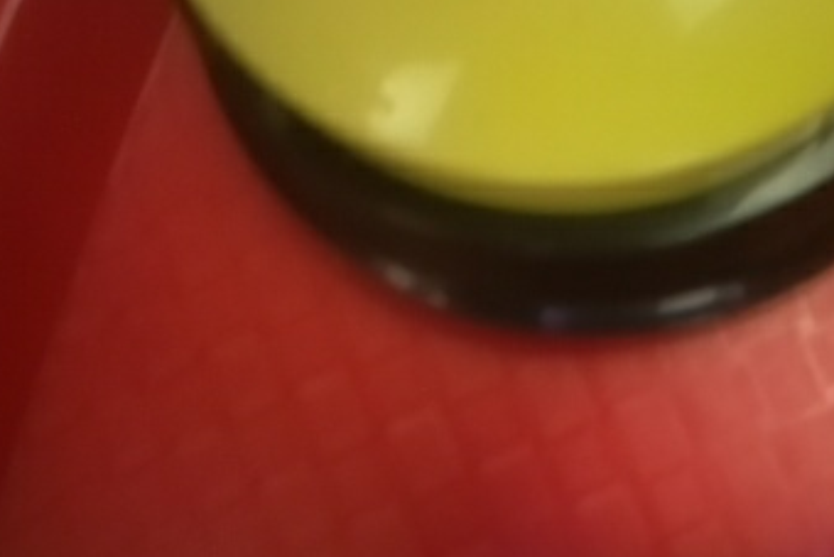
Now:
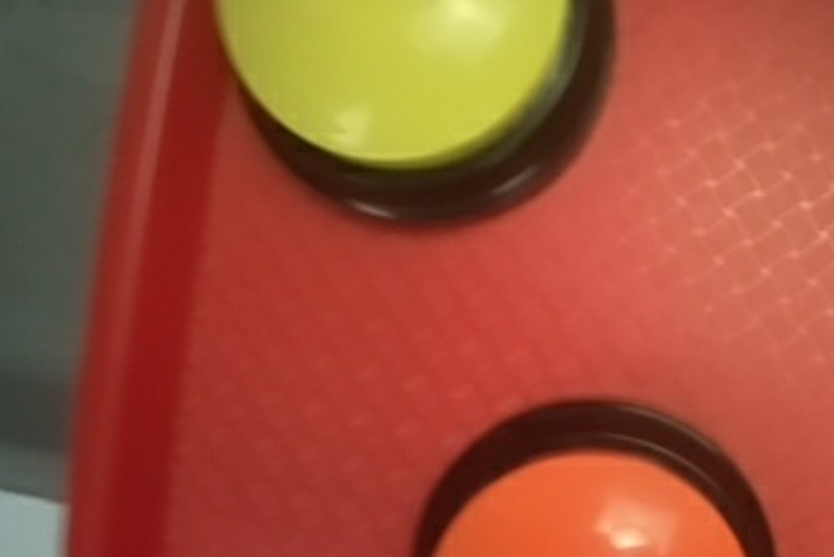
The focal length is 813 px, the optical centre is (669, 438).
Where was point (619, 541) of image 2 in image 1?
out of view
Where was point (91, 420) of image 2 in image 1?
out of view
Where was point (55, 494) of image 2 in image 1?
out of view
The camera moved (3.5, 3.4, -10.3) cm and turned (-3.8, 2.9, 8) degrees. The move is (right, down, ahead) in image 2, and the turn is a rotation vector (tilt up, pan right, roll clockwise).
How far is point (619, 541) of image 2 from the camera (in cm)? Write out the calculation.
Same point in image 1: out of view, so can't triangulate
Depth by eye ≈ 16.1 cm
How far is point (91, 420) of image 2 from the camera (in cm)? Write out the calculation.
Same point in image 1: out of view, so can't triangulate
Depth by eye ≈ 17.5 cm
